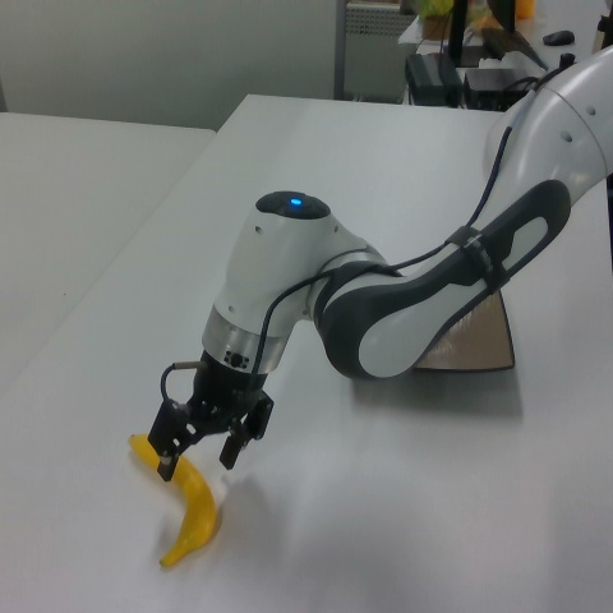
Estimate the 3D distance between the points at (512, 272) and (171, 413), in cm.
36.4
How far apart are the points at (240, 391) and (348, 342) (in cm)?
15.2
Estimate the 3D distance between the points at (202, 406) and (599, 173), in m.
0.452
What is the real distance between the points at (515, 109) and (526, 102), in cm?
1.2
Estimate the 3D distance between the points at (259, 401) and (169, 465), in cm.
12.6
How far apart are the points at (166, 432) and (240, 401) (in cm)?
8.5
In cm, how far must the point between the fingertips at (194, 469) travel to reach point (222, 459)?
4.3
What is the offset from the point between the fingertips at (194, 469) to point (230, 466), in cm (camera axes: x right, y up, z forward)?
4.2, 0.0, 1.6
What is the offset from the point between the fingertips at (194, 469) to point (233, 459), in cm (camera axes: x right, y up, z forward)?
4.5, 1.0, 1.0
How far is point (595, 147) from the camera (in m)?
0.713
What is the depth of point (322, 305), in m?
0.752
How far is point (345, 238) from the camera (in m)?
0.767
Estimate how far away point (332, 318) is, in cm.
72.4
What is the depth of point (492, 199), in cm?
71.2
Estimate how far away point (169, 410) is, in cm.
82.6
